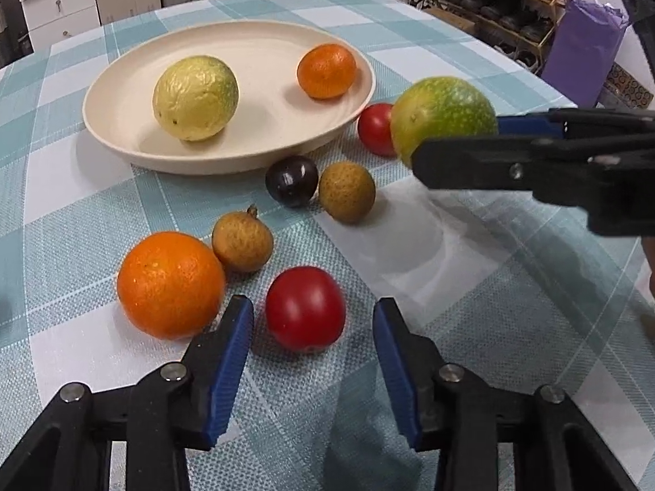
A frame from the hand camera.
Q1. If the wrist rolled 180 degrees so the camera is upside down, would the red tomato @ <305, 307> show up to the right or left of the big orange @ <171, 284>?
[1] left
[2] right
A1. [1] left

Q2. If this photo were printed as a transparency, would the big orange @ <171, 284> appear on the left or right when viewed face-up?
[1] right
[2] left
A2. [2] left

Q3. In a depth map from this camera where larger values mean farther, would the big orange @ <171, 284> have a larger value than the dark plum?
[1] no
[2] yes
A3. [1] no

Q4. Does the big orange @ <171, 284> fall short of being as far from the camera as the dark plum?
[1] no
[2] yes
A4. [2] yes

